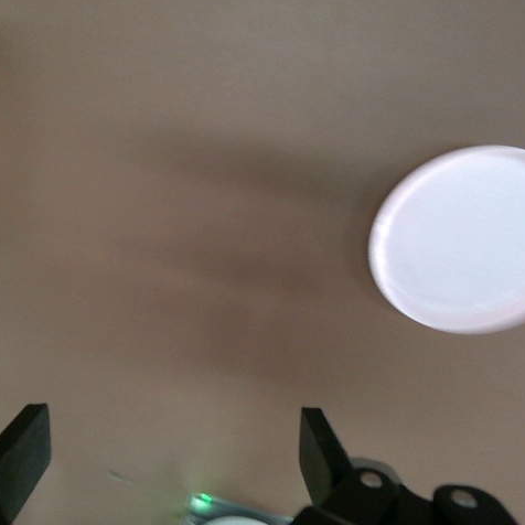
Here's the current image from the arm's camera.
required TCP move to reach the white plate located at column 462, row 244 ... Right by 10.5 inches, up by 1.9 inches, forward by 10.3 inches.
